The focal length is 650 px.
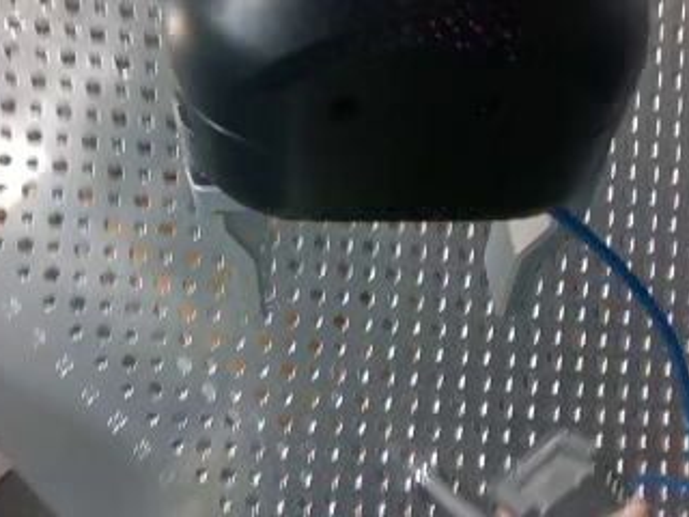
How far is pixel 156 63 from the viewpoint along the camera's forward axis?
0.359 m

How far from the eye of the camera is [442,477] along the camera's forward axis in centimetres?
36.7

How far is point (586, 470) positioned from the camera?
1.183 feet

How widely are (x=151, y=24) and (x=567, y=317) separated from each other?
11.29 inches

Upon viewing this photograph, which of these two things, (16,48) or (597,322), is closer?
(16,48)

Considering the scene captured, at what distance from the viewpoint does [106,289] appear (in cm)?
34.7

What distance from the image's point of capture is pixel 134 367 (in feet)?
1.136

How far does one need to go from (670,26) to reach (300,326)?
0.291m

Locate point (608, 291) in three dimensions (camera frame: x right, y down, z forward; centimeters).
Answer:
(15.5, 2.0, 38.9)

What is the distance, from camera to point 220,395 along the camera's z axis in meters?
0.352

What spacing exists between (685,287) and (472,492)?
0.178 metres

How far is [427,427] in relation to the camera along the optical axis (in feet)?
1.209

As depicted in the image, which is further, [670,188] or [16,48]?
[670,188]

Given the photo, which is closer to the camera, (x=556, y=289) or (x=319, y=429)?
(x=319, y=429)

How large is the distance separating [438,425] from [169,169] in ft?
0.679

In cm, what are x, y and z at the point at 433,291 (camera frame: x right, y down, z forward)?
(5.1, 1.9, 37.4)

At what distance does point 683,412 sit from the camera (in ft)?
1.286

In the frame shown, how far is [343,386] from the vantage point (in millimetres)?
363

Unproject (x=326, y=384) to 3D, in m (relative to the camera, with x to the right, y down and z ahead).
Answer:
(-0.010, 0.070, 0.362)

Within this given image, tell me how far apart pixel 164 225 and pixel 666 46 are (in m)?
0.319

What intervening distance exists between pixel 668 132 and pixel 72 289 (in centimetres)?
35.9
